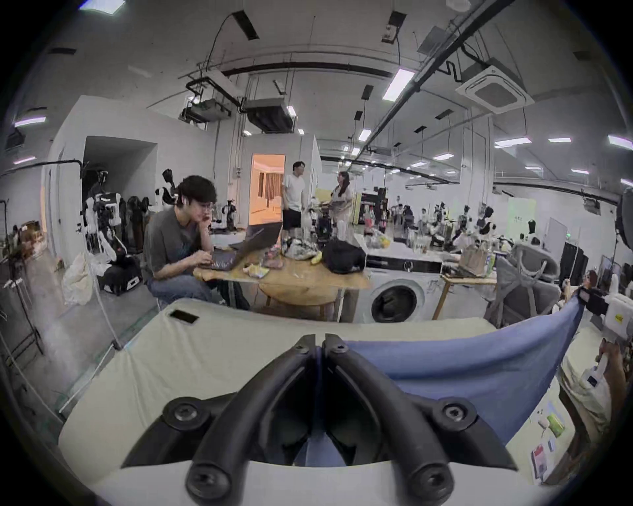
the surface at column 237, row 119 observed depth = 444.1 cm.
deeper of the surface at column 338, row 271 and the surface at column 392, row 325 = The surface at column 338, row 271.
3D dist the surface at column 237, row 119 to the surface at column 265, row 229 = 551.1 cm.
farthest of the surface at column 265, row 229 and the surface at column 448, row 209 = The surface at column 448, row 209.
larger camera distance the surface at column 442, row 321 or the surface at column 246, row 103 = The surface at column 246, row 103.
